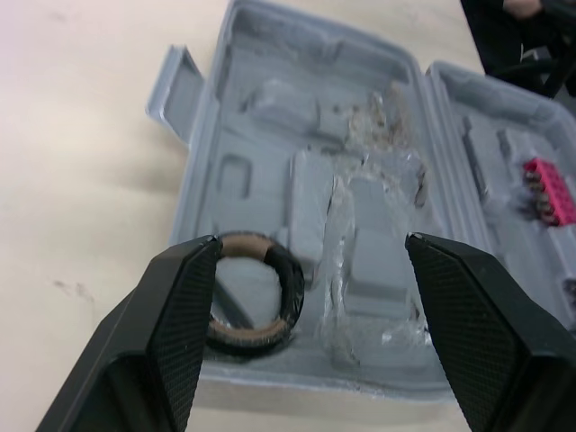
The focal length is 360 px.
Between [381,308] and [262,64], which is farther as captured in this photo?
[262,64]

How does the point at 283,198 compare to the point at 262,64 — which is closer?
the point at 283,198

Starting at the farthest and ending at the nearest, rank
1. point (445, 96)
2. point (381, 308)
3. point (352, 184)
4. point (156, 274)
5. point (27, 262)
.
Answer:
point (445, 96), point (352, 184), point (381, 308), point (27, 262), point (156, 274)

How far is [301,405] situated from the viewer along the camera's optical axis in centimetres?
12.1

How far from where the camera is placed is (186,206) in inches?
5.34

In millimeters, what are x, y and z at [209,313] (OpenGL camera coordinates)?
(-21, -26, -95)

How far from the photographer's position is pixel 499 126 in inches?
9.00

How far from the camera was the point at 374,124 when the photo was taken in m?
0.20

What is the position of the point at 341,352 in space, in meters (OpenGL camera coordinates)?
(0.020, -0.049, -0.130)

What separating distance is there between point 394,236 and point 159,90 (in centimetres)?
11.8

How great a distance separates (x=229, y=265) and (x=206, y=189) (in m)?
0.03

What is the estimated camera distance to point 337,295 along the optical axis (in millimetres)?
141

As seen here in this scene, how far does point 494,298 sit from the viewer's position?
6.3cm

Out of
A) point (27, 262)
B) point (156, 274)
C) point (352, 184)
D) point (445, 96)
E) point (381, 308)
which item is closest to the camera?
point (156, 274)

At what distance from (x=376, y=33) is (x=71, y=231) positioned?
0.23 m

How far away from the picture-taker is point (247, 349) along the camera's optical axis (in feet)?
0.38

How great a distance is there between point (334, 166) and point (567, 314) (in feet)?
0.44

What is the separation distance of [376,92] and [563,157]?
13.4cm

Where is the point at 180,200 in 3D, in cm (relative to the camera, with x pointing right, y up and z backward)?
(-4.0, 0.7, -13.3)

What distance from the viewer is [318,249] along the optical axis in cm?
14.6

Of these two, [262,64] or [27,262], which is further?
[262,64]

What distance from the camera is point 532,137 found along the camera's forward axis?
0.23 meters

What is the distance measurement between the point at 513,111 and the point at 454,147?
0.277 ft
